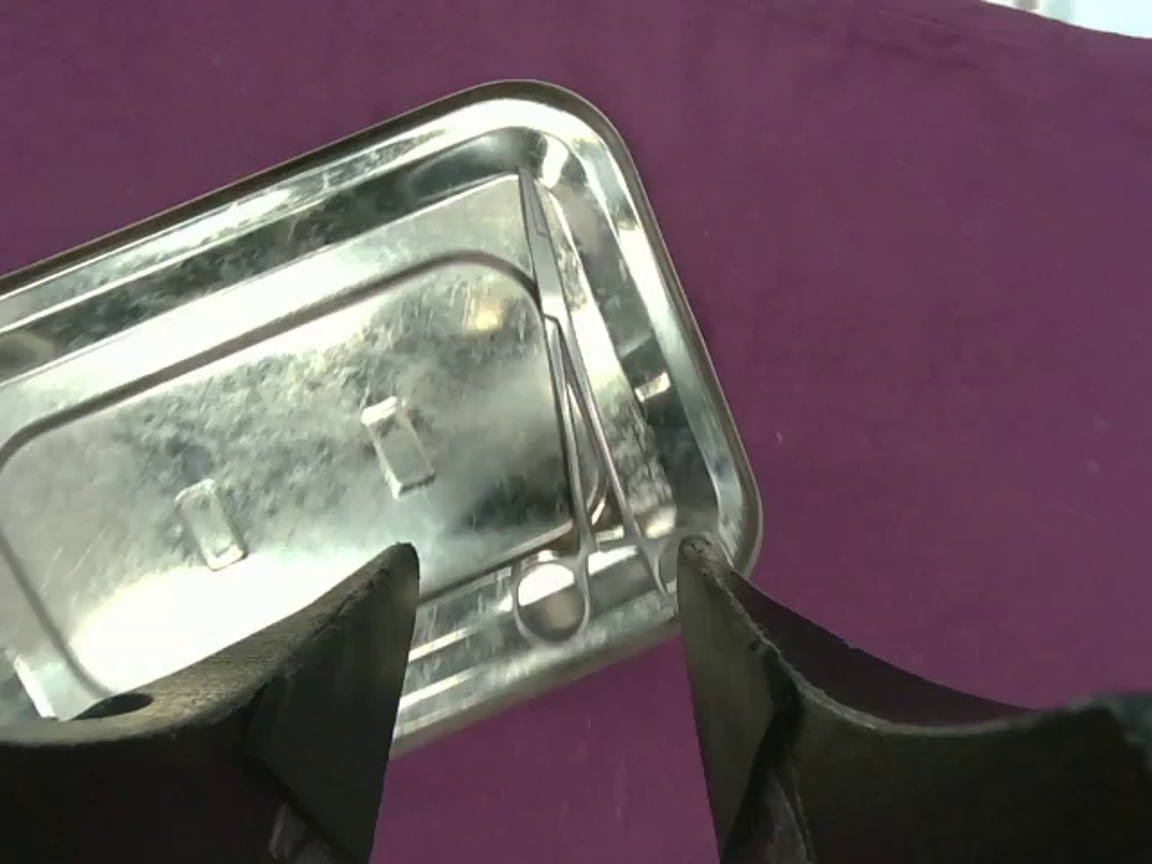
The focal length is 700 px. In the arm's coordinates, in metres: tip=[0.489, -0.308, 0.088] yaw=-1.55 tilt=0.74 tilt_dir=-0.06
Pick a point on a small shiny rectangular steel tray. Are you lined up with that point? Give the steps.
Small shiny rectangular steel tray: pixel (301, 373)
Spot straight below the gripper: (540, 495)
Error right in the picture ≈ -0.069 m
Error up in the picture ≈ 0.037 m
Picture right, in the arm's axes = (cos(yaw), sin(yaw)) = (cos(-1.55), sin(-1.55)) = (0.021, -1.000)
Picture up, in the arm's axes = (-sin(yaw), cos(yaw)) = (1.000, 0.021)
Move = error right * picture right + error up * picture up = -0.069 * (0.021, -1.000) + 0.037 * (1.000, 0.021) = (0.036, 0.070) m
Goal = tip + move = (0.489, -0.308) + (0.036, 0.070) = (0.525, -0.238) m
Distance to move = sqrt(0.036^2 + 0.070^2) = 0.079 m
Lined up (within 0.02 m)? 0.079 >= 0.02, so no
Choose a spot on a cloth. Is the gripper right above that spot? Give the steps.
Cloth: pixel (902, 188)
Spot straight below the gripper: (540, 495)
Error right in the picture ≈ 0.110 m
Error up in the picture ≈ 0.095 m
Picture right, in the arm's axes = (cos(yaw), sin(yaw)) = (cos(-1.55), sin(-1.55)) = (0.021, -1.000)
Picture up, in the arm's axes = (-sin(yaw), cos(yaw)) = (1.000, 0.021)
Move = error right * picture right + error up * picture up = 0.110 * (0.021, -1.000) + 0.095 * (1.000, 0.021) = (0.097, -0.108) m
Goal = tip + move = (0.489, -0.308) + (0.097, -0.108) = (0.586, -0.416) m
Distance to move = sqrt(0.097^2 + (-0.108)^2) = 0.145 m
Lined up (within 0.02 m)? 0.145 >= 0.02, so no
